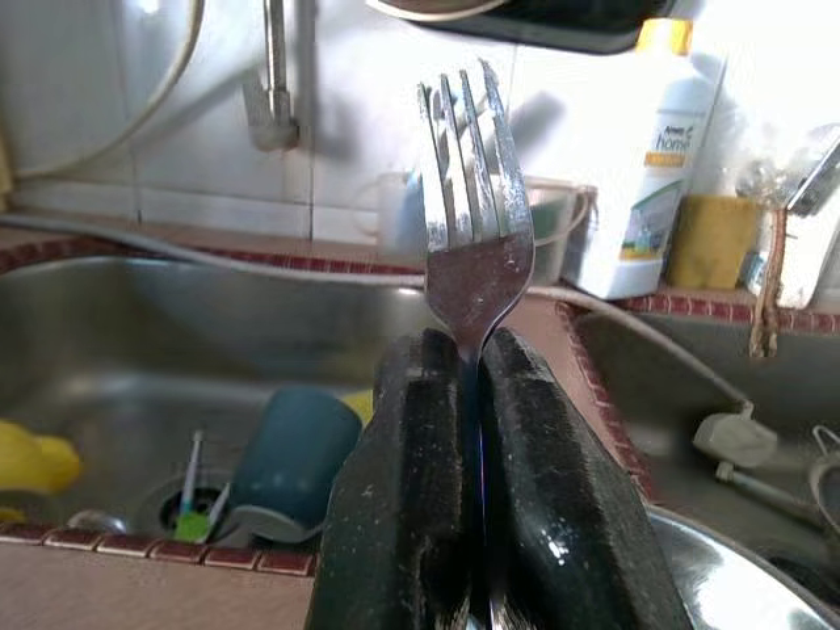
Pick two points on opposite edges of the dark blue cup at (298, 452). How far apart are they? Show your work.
Actual size ≈ 11.1 cm
Edge pixels: (262, 536), (325, 392)
Size in pixels = √((325 − 262)² + (536 − 392)²) = 157 px
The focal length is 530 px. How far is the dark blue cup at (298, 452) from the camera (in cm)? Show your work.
Depth = focal length × actual size / size in pixels = 530 × 11.1 / 157 = 37.5 cm
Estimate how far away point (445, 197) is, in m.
0.122
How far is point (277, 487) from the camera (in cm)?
36.8
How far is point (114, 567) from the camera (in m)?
0.187
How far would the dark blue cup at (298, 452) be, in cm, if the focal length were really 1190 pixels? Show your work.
Depth = focal length × actual size / size in pixels = 1190 × 11.1 / 157 = 84.1 cm
